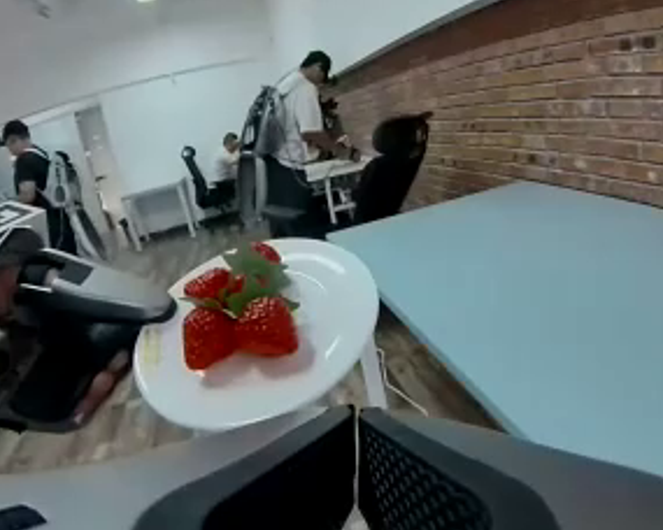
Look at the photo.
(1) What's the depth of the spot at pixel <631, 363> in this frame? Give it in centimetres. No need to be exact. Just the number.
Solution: 35
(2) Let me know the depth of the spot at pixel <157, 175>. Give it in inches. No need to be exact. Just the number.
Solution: 165
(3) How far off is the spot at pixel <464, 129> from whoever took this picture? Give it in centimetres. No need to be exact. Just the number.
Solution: 146
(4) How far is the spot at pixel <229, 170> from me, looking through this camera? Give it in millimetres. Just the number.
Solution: 4122
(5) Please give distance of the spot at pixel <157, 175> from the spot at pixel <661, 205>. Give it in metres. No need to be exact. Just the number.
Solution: 4.79
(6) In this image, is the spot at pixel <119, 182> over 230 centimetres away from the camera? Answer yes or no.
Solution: yes
